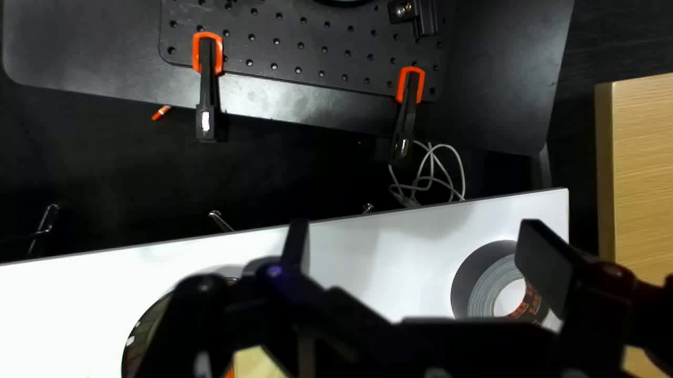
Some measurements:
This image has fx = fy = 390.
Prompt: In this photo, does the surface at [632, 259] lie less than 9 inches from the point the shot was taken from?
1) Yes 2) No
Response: 2

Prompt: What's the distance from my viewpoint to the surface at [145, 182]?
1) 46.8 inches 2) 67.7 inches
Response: 1

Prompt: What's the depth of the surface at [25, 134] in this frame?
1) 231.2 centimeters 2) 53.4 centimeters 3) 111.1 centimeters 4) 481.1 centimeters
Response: 3

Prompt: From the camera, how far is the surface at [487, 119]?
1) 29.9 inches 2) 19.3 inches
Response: 2

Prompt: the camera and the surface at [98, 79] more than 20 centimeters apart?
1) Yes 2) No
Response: 1

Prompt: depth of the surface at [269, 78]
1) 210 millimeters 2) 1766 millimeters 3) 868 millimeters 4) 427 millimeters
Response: 4

